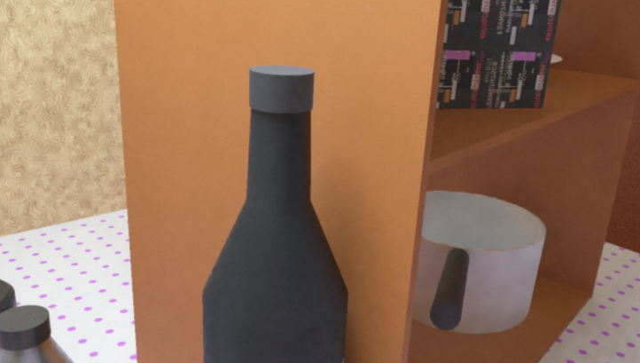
Seen from the camera, the surface at 558,140 lies at a depth of twenty-seven inches.
Seen from the camera, the bottle seen at 276,264 lies at a depth of eleven inches.
Seen from the camera, the pot seen at 488,270 lies at a depth of twenty-three inches.
Seen from the camera, the surface at 163,242 lies at a depth of eighteen inches.
